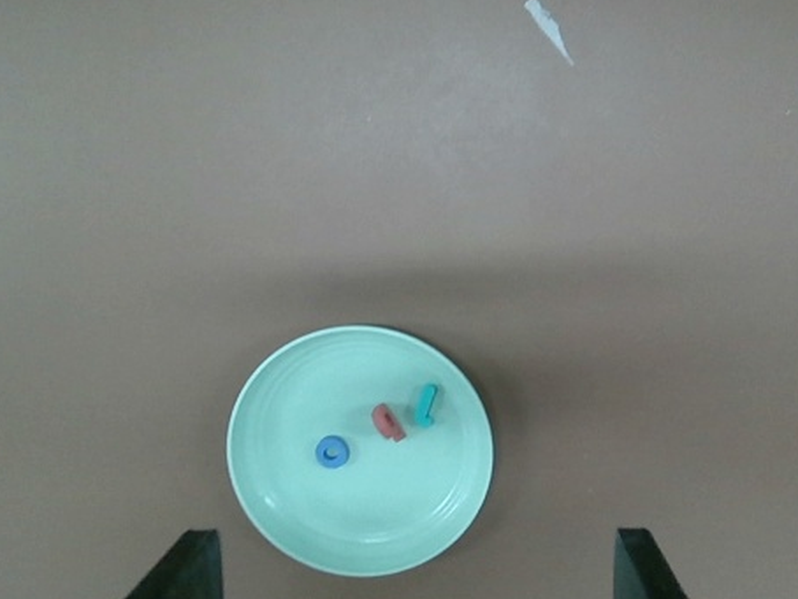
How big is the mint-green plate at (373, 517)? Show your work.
Actual size ≈ 19.5 cm
Edge pixels: (229, 439), (490, 463)
Size in pixels = √((490 - 229)² + (463 - 439)²) = 262 px
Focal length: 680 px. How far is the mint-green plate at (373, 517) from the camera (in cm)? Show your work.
Distance from the camera = focal length × actual size / size in pixels = 680 × 19.5 / 262 = 50.6 cm
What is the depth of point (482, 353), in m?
0.519
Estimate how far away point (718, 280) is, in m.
0.508
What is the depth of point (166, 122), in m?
0.491
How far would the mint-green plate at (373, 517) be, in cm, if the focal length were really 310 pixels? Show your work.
Distance from the camera = focal length × actual size / size in pixels = 310 × 19.5 / 262 = 23.1 cm
